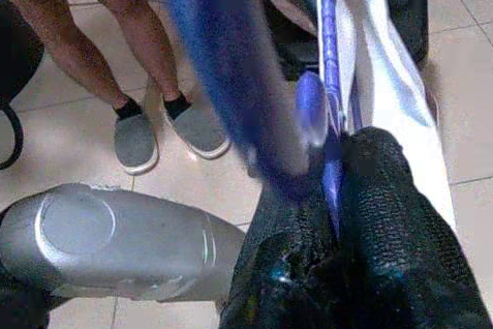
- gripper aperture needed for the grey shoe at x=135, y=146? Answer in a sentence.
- The grey shoe at x=135, y=146 is roughly 0.114 meters across.
